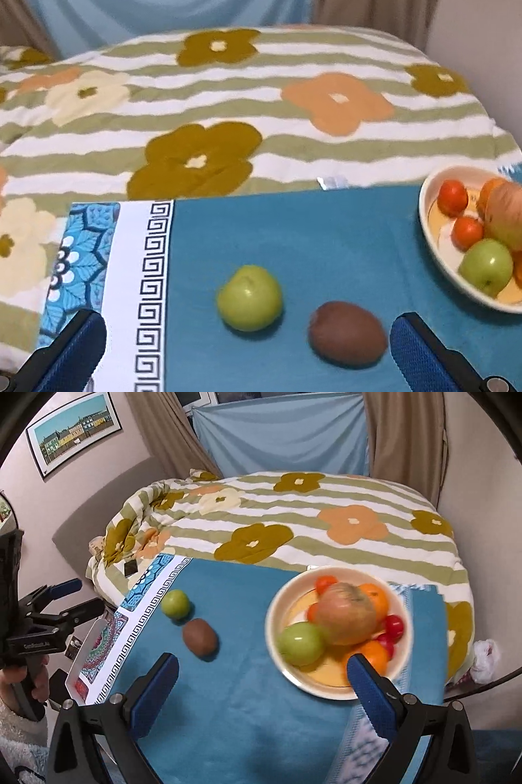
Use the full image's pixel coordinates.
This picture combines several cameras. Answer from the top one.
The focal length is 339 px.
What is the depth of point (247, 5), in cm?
128.3
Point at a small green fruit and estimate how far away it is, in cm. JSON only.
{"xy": [250, 299], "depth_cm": 24.7}
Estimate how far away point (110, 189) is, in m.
0.653
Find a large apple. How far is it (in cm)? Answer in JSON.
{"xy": [517, 216], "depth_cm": 23.5}
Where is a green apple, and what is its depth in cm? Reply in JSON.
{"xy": [487, 266], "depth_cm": 24.4}
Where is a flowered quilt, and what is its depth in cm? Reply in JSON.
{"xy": [198, 111], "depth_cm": 78.8}
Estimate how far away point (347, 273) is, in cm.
30.6
